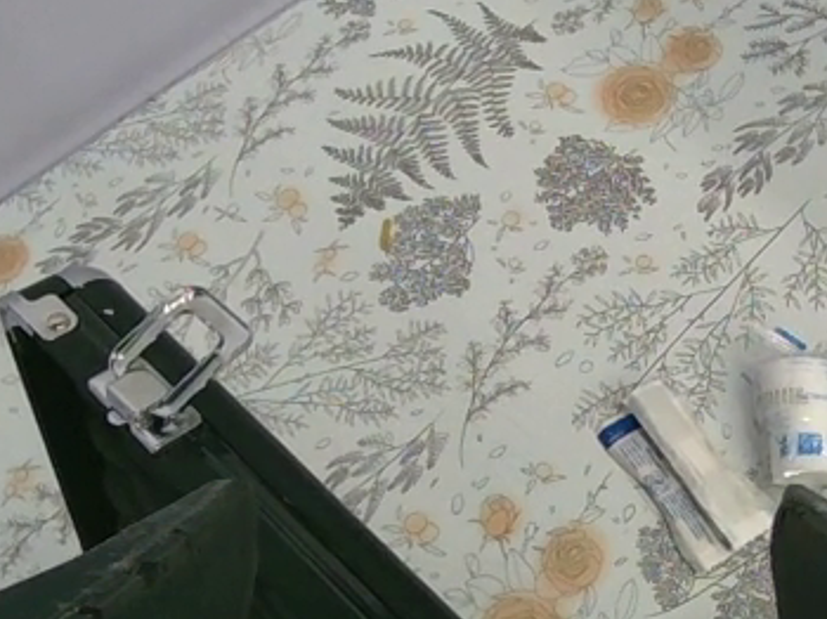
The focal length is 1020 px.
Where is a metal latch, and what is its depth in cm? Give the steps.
Position in the image: (135, 393)
Edges: (119, 423), (231, 311)
Size in the image = sqrt((231 - 119)^2 + (423 - 311)^2) = 158 px
Actual size: about 3.8 cm
Depth = focal length * actual size / size in the image = 1020 * 3.8 / 158 = 24.5 cm
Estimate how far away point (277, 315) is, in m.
0.518
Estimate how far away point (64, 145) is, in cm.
57.0
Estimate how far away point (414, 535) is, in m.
0.469
